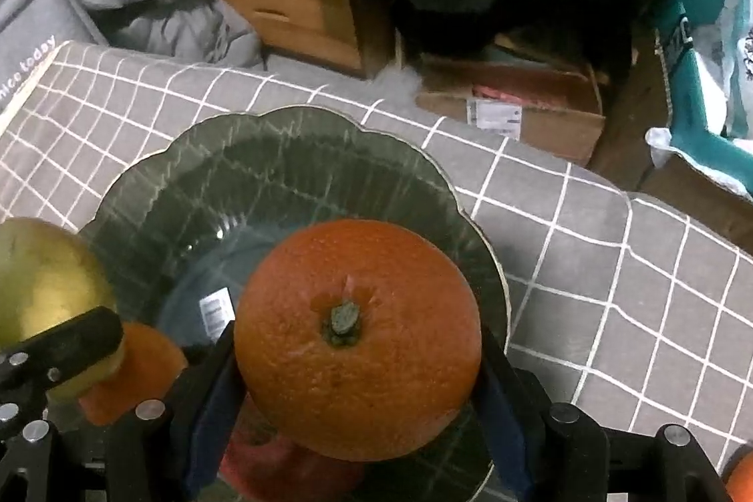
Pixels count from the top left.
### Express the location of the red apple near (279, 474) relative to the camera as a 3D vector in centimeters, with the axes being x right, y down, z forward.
(-2.9, 9.4, 13.4)

